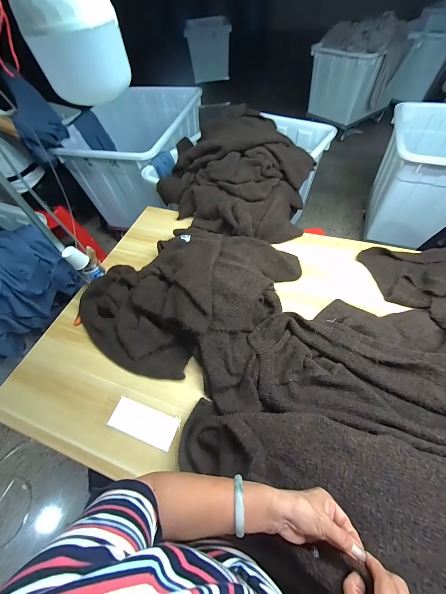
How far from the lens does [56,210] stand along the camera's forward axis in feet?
5.289

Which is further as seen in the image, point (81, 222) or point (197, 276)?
point (81, 222)

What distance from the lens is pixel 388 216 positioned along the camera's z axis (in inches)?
56.69

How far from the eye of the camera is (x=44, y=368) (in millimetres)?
704

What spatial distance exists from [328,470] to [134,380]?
0.525 m

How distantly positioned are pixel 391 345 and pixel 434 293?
0.240 m

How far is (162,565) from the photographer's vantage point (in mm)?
222

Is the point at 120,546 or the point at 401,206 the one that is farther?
the point at 401,206

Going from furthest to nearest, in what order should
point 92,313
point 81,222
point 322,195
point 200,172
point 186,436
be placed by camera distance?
1. point 322,195
2. point 81,222
3. point 200,172
4. point 92,313
5. point 186,436

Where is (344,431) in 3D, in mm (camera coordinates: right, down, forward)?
(234, 260, 455)

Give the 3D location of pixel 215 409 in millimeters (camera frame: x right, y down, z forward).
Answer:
(-21, 301, 629)

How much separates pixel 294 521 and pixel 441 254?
3.172 ft

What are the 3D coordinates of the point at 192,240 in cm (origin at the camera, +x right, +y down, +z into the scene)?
(-10.9, -20.2, 83.3)

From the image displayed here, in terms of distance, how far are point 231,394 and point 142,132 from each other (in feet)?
6.982

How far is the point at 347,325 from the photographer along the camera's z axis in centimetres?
70.0

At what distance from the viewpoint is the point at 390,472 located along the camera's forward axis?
15.99 inches

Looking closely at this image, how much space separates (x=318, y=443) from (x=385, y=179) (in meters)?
1.633

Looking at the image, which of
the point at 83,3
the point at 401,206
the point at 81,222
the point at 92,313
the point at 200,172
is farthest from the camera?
the point at 81,222

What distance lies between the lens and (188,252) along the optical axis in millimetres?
794

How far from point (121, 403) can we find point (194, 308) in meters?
0.334

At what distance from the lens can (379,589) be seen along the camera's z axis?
0.904 feet

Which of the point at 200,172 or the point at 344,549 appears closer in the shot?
the point at 344,549

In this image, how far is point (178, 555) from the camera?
24.8cm
